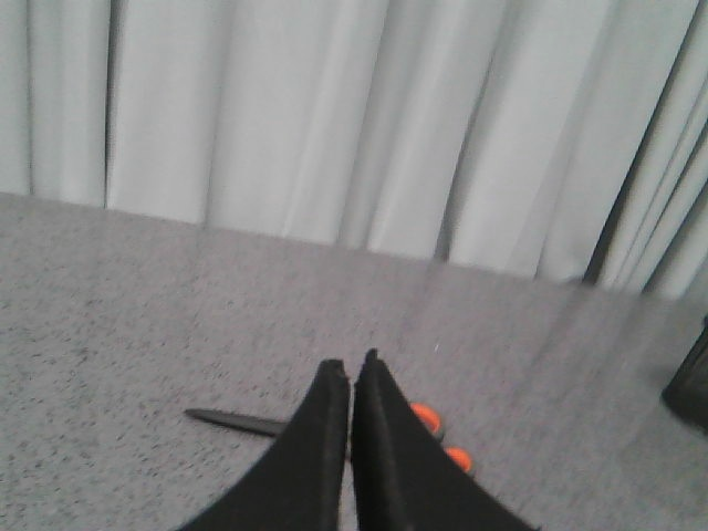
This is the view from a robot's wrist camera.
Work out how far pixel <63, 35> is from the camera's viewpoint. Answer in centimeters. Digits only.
51.3
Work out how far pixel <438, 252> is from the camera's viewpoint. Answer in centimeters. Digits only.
71.8
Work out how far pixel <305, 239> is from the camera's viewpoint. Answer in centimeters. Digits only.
65.1
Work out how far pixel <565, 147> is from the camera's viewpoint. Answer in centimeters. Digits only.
65.7
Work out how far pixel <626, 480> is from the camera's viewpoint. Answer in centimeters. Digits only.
43.1
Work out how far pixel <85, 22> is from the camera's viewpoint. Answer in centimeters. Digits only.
50.7
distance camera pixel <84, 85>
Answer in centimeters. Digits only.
52.8
